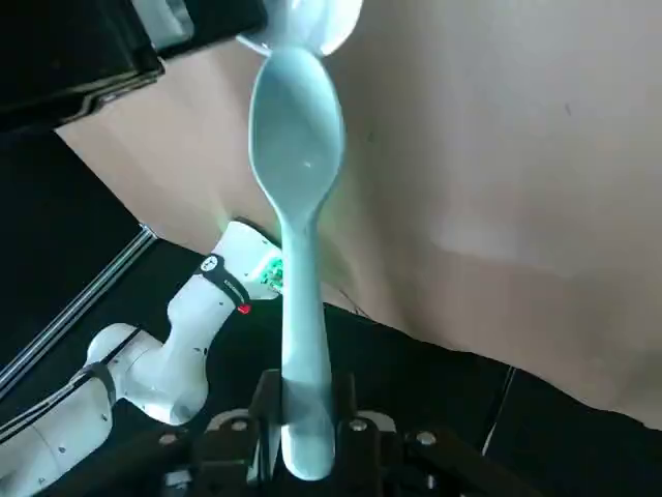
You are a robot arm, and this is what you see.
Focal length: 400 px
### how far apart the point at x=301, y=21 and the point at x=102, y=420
approx. 0.686 metres

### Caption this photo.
Gripper holding a spoon upright

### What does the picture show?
A dark gripper holds a pale spoon in front of a beige surface, with a white robot arm to the left.

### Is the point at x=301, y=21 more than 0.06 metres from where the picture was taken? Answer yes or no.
yes

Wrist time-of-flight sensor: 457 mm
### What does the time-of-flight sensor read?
457 mm

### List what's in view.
Pale spoon, gripper, white robot arm, shiny white object, metal rail, beige surface

